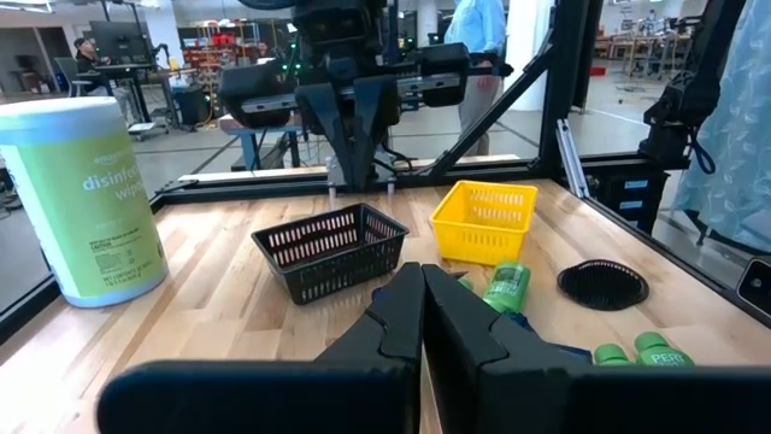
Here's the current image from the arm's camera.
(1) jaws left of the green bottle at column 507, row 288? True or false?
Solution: True.
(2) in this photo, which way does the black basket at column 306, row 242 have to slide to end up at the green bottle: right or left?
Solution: Right.
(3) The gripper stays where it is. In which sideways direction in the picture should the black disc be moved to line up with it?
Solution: Left.
